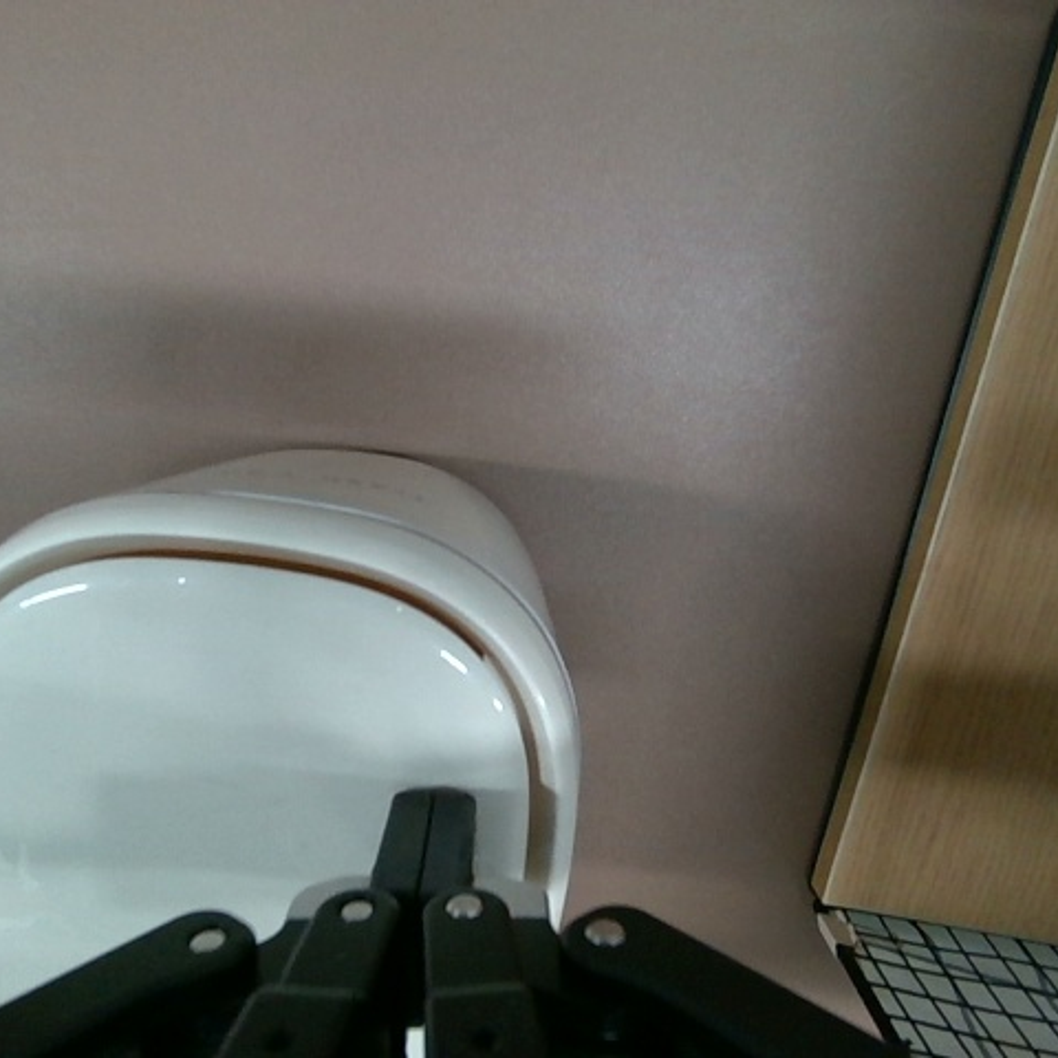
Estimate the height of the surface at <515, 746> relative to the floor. about 13.9 centimetres
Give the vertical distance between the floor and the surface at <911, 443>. about 0.0 centimetres
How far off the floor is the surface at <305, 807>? about 13.9 centimetres
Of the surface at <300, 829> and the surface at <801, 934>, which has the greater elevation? the surface at <300, 829>
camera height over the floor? about 28.1 centimetres
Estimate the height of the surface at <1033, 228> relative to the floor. about 1.7 centimetres
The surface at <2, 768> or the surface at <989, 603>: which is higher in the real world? the surface at <2, 768>
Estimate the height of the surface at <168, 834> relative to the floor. about 13.8 centimetres
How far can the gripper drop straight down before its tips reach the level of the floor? about 14.1 centimetres
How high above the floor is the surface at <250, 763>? about 13.9 centimetres
